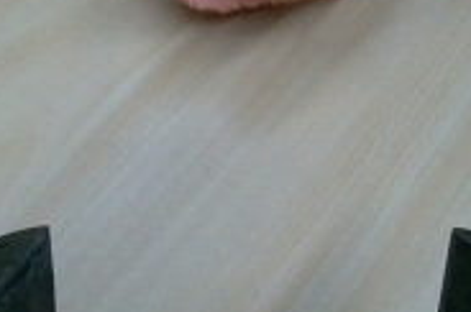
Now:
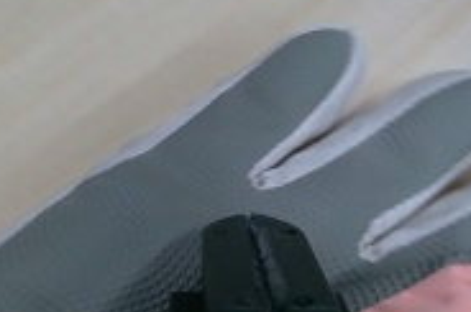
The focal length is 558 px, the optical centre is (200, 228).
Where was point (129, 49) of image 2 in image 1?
out of view
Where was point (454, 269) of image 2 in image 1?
out of view
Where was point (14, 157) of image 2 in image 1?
out of view
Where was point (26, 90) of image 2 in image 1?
out of view
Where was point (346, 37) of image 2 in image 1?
out of view
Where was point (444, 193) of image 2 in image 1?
out of view
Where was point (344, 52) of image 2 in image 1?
out of view
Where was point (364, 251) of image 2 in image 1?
out of view
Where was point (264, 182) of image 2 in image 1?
out of view
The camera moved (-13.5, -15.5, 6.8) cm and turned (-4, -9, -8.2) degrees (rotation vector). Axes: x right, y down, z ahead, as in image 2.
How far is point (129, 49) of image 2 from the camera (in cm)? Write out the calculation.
Match in image 1: out of view, so can't triangulate
Estimated depth ≈ 17.0 cm
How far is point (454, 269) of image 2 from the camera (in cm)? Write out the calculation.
Match in image 1: out of view, so can't triangulate
Estimated depth ≈ 11.6 cm
